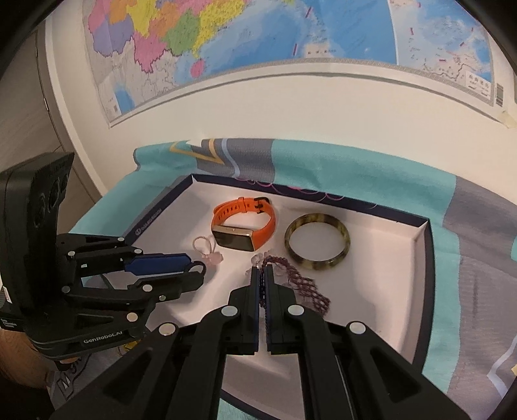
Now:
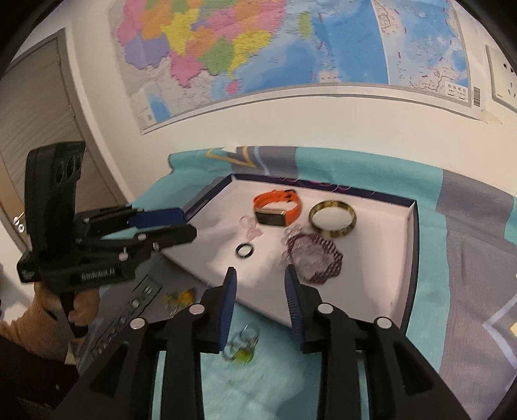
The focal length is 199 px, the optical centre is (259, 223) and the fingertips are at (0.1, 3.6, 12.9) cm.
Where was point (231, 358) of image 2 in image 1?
out of view
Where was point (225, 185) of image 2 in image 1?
[184, 189]
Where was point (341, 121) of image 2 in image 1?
[332, 108]
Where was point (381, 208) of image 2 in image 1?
[382, 227]
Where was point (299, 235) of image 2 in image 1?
[271, 264]
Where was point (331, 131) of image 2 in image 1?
[318, 120]
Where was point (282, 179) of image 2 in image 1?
[252, 183]
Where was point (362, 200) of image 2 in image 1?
[357, 215]
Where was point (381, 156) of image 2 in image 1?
[381, 154]
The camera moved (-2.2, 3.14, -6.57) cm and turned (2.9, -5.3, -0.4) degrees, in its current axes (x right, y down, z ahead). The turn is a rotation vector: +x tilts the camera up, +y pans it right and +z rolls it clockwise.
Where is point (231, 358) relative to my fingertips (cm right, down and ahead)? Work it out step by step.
Match in image 1: out of view, so can't triangulate
Estimated depth ≈ 14.8 cm
Right of the camera ≈ -2.5 cm
Down from the camera ≈ 12.2 cm
From the fingertips = (right, down, depth) − fingertips = (-2.5, 12.2, 14.8) − (0.1, 3.6, 12.9) = (-2.6, 8.6, 1.9) cm
If I closed now, would that point be between the fingertips? no
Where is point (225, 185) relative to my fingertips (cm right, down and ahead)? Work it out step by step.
Match in image 1: (184, 189)
Lens distortion: too large to triangulate
Estimated depth ≈ 34.2 cm
Right of the camera ≈ -6.0 cm
Down from the camera ≈ -6.6 cm
From the fingertips = (right, down, depth) − fingertips = (-6.0, -6.6, 34.2) − (0.1, 3.6, 12.9) = (-6.1, -10.2, 21.3) cm
If I closed now, would that point be between the fingertips? no
